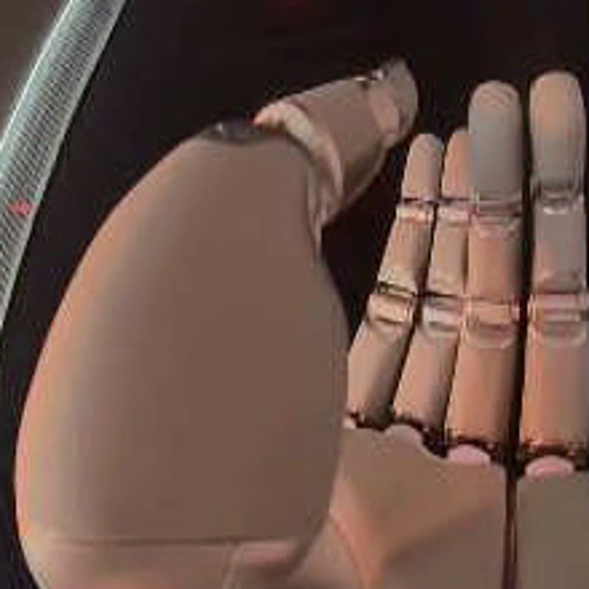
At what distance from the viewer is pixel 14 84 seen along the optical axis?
1248 mm

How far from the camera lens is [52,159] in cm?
132.9

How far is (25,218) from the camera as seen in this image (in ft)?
4.187

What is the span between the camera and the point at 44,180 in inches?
51.72

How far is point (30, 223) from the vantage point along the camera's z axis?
1289 mm

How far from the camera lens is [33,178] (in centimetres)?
129.1
